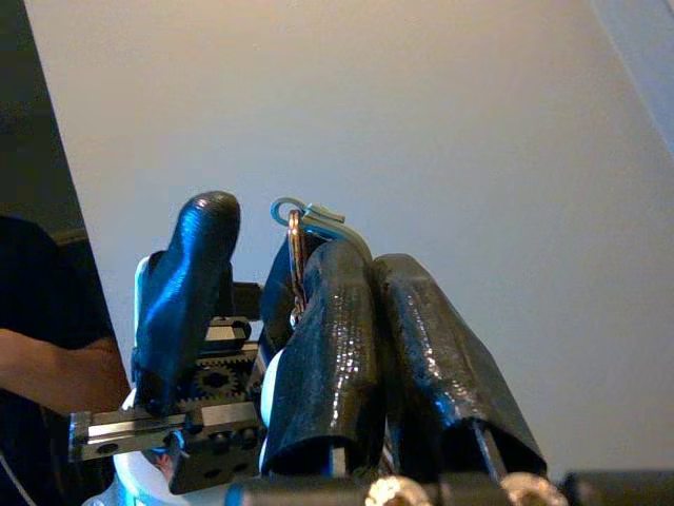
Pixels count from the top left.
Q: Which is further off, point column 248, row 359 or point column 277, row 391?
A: point column 248, row 359
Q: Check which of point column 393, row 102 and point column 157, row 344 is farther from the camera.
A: point column 393, row 102
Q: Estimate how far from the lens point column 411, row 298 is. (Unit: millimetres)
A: 71
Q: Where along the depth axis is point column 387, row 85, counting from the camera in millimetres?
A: 523
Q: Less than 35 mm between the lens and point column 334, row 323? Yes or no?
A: No.
